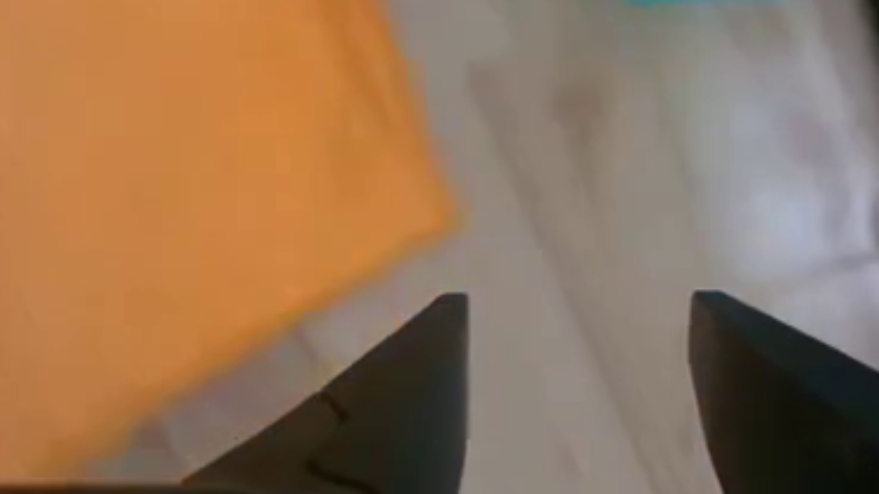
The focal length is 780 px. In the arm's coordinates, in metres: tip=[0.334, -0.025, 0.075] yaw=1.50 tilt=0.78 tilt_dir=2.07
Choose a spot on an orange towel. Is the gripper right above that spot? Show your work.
Orange towel: pixel (89, 162)
Where the gripper would land: (298, 271)
Offset right in the picture ≈ -0.045 m
Offset up in the picture ≈ 0.024 m
Picture right, in the arm's axes = (cos(yaw), sin(yaw)) = (cos(1.50), sin(1.50)) = (0.071, 0.997)
Picture up, in the arm's axes = (-sin(yaw), cos(yaw)) = (-0.997, 0.071)
Move = offset right · picture right + offset up · picture up = -0.045 · (0.071, 0.997) + 0.024 · (-0.997, 0.071) = (-0.027, -0.043) m
Target = tip + move = (0.334, -0.025) + (-0.027, -0.043) = (0.307, -0.068) m
Length of the move = √((-0.027)² + (-0.043)²) = 0.051 m
Lined up (within 0.02 m)? 0.051 ≥ 0.02, so no
